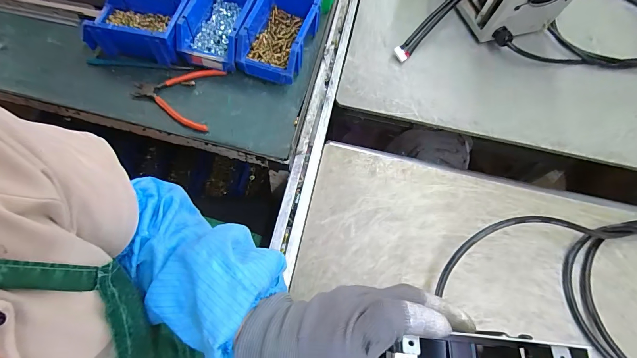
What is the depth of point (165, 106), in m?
0.520
